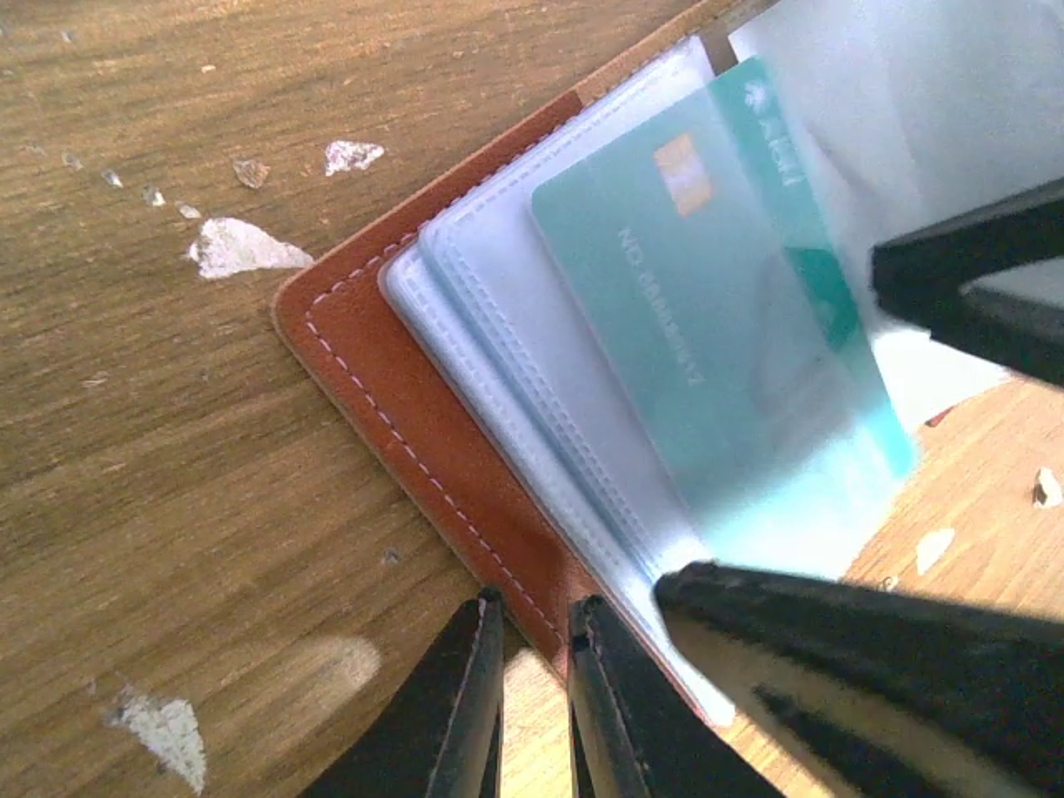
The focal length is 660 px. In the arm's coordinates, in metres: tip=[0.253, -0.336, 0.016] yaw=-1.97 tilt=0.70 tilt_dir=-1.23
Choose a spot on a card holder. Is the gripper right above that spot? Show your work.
Card holder: at (399, 383)
Going straight down, the gripper lands at: (525, 634)
Gap right in the picture ≈ -0.019 m
Gap up in the picture ≈ 0.038 m
Picture right, in the arm's axes = (cos(yaw), sin(yaw)) = (cos(-1.97), sin(-1.97)) = (-0.389, -0.921)
Picture up, in the arm's axes = (-sin(yaw), cos(yaw)) = (0.921, -0.389)
Move = gap right × picture right + gap up × picture up = -0.019 × (-0.389, -0.921) + 0.038 × (0.921, -0.389) = (0.042, 0.003) m
Goal = tip + move = (0.253, -0.336) + (0.042, 0.003) = (0.295, -0.333) m
Distance to move = √(0.042² + 0.003²) = 0.042 m
Lined up (within 0.02 m)? 0.042 ≥ 0.02, so no
